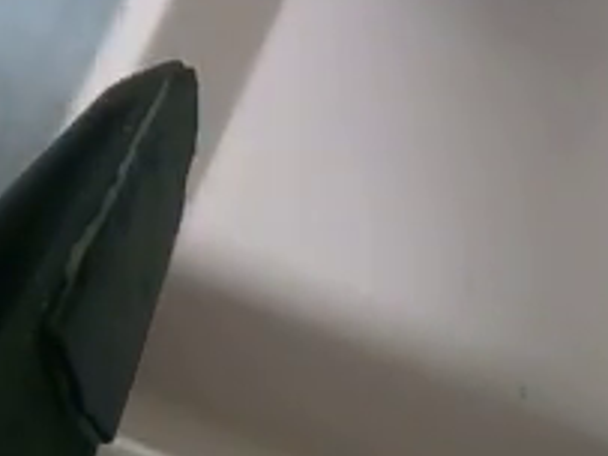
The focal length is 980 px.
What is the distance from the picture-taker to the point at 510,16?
1.807 ft

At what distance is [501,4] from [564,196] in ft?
0.385

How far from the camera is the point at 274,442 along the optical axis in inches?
21.75

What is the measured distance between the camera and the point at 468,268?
54.4 cm

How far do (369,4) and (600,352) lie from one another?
0.236 m

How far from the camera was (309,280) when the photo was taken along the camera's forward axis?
21.97 inches

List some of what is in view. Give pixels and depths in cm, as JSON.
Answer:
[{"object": "drawer", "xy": [534, 265], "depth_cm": 53.8}]

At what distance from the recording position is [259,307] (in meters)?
0.561

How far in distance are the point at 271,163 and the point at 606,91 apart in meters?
0.195

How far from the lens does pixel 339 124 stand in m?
0.562

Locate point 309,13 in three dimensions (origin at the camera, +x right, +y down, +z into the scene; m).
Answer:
(0.004, -0.124, 0.566)

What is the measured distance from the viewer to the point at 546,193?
541mm

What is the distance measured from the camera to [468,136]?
1.808 ft

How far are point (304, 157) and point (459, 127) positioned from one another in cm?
8.9

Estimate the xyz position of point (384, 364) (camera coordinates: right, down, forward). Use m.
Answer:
(0.046, 0.073, 0.546)
